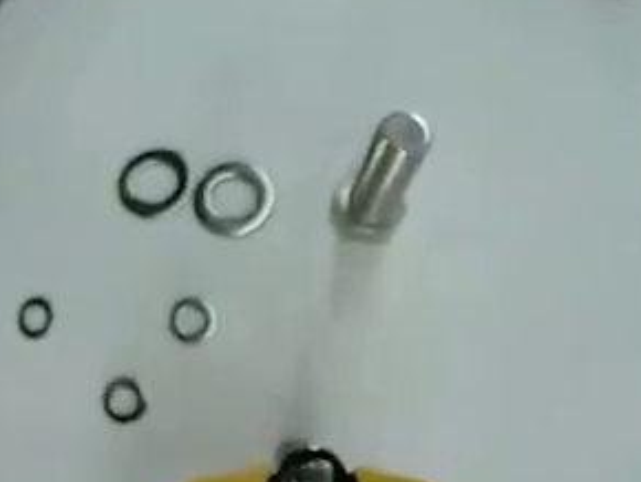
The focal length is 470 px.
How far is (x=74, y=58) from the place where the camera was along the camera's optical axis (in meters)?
0.23

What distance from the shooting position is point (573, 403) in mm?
190

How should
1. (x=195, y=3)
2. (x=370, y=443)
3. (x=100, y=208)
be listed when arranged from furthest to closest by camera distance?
(x=195, y=3) > (x=100, y=208) > (x=370, y=443)

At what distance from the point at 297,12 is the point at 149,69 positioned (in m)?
0.09

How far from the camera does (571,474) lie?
0.18 metres

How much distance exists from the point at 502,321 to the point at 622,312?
78mm

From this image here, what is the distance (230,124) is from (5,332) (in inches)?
5.70

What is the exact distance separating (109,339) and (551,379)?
0.20m

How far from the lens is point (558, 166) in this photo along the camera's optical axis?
9.31 inches

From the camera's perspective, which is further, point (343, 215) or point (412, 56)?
point (412, 56)

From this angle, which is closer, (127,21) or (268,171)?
(268,171)

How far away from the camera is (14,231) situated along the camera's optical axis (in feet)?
0.62

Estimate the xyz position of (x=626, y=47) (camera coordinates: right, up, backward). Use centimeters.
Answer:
(24.8, 15.8, -29.6)

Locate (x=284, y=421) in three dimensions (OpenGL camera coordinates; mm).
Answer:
(-14, -71, -174)

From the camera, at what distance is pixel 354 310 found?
19.4 centimetres

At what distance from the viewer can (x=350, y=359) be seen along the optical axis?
7.34 inches

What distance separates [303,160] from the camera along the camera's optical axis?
0.713ft
